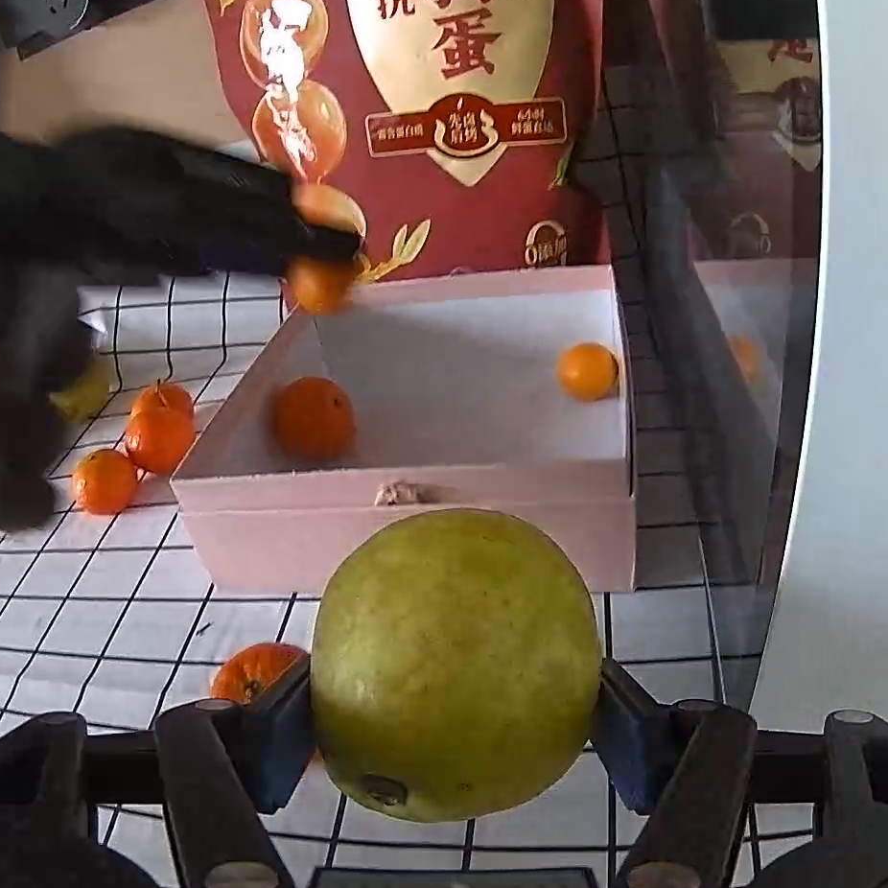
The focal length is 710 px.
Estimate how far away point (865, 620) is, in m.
0.145
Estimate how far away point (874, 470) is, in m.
0.122
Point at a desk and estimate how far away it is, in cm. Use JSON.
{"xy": [62, 623], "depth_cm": 33.4}
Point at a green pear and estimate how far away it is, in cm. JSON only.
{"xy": [454, 662], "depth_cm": 10.2}
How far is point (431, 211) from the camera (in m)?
0.401
